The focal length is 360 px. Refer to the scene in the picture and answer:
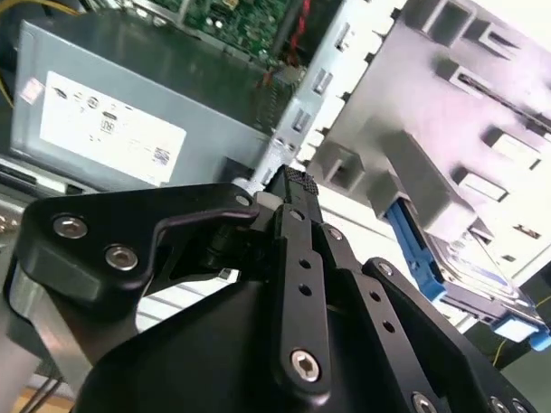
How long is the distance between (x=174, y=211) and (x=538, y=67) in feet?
1.21

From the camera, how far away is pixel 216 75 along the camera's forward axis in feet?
0.82

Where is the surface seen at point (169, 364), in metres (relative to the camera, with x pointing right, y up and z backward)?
(-0.019, -0.028, -0.062)

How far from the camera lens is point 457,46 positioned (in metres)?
0.31

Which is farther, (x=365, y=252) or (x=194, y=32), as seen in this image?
(x=365, y=252)

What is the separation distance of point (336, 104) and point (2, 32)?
30.4 cm

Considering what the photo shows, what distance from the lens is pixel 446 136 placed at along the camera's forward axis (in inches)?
14.01

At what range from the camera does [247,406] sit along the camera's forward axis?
2.44 inches

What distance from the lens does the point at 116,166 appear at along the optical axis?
0.22 m

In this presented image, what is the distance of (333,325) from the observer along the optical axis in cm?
8.9

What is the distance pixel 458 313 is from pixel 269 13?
44.9 cm

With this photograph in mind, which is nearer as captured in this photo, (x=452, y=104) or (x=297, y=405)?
(x=297, y=405)

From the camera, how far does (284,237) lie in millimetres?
104

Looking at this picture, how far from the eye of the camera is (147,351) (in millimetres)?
63

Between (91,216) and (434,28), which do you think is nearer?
(91,216)

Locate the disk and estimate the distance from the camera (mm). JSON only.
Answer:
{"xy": [476, 276], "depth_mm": 288}

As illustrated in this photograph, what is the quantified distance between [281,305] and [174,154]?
0.16m

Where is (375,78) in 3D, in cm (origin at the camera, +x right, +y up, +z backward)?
(9.2, 11.8, -33.0)
